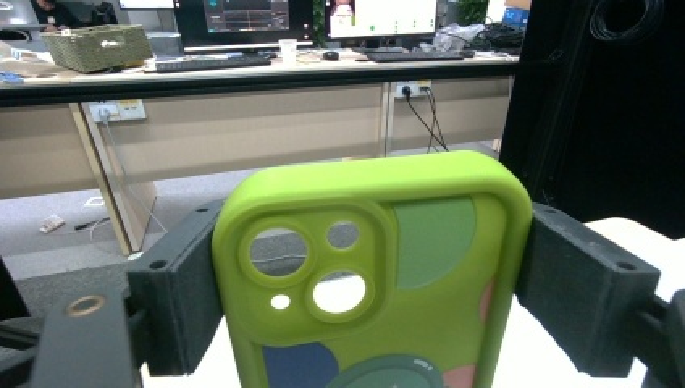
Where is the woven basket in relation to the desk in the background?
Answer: On top of the desk
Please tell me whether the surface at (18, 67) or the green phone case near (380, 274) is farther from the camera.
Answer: The surface at (18, 67)
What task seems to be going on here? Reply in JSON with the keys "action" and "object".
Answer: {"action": "holding", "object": "green phone case"}
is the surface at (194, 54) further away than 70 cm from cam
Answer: Yep
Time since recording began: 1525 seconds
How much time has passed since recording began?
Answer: 1525 seconds
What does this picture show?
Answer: A bright green phone case with colored shapes is held between two dark gripper fingers, with desks and computer monitors in the background.
